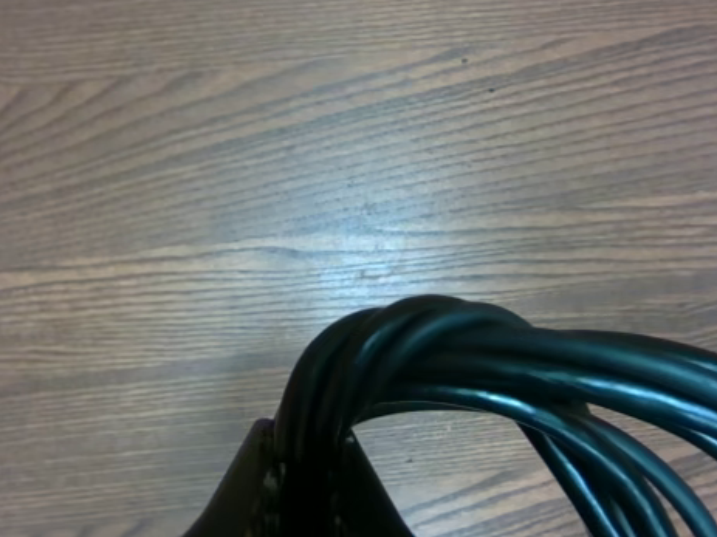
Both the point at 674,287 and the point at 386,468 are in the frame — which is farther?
the point at 674,287

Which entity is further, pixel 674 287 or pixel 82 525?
pixel 674 287

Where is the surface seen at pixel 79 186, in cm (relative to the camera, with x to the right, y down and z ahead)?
(-18.1, -5.3, 31.1)

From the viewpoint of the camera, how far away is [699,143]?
0.367 m

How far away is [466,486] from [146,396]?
0.680 feet

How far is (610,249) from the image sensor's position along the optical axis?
13.76 inches

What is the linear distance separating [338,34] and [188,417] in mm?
272

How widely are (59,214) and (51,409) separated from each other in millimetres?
123

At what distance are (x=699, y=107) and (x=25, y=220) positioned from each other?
0.462 m

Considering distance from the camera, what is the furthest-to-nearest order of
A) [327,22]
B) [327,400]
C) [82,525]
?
[327,22]
[82,525]
[327,400]

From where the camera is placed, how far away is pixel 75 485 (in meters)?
0.289

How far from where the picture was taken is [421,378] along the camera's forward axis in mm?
95

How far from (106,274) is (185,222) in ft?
0.197

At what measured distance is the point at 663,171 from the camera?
0.361m

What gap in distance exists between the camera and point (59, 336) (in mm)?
298

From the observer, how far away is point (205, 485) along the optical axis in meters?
0.299

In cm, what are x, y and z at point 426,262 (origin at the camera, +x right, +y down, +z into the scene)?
(4.3, -0.4, 33.3)

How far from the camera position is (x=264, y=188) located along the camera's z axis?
326 millimetres

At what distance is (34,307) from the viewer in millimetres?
299

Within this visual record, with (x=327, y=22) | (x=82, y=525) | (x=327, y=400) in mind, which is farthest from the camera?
(x=327, y=22)

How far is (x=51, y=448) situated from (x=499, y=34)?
0.401 meters

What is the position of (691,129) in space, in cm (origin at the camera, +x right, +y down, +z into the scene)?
(23.0, -9.7, 36.8)

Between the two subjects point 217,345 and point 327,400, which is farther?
point 217,345
